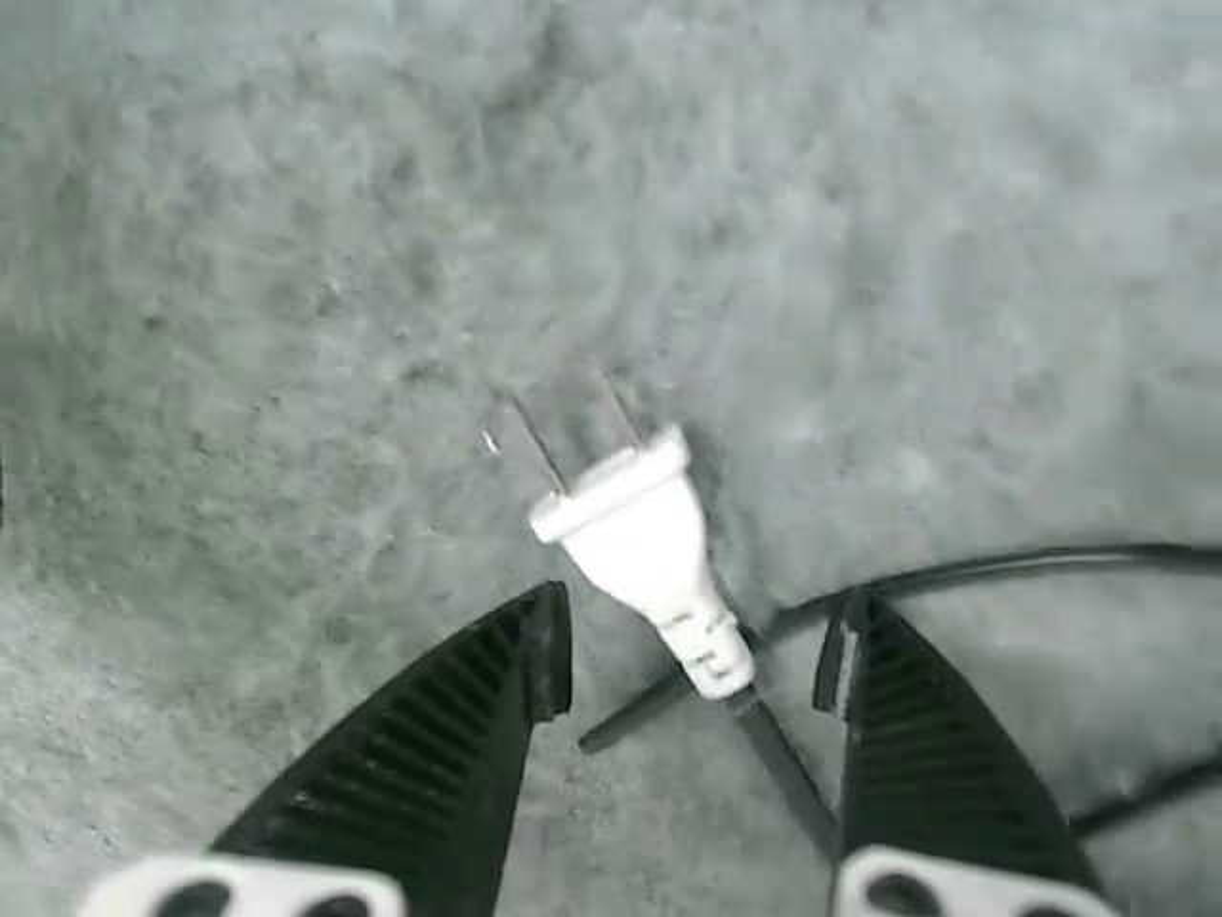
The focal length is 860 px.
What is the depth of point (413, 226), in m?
0.130
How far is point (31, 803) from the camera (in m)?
0.215
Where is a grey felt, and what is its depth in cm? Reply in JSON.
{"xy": [898, 247], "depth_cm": 11.4}
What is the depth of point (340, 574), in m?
0.160
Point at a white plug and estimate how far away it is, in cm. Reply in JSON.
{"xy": [631, 520], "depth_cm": 13.0}
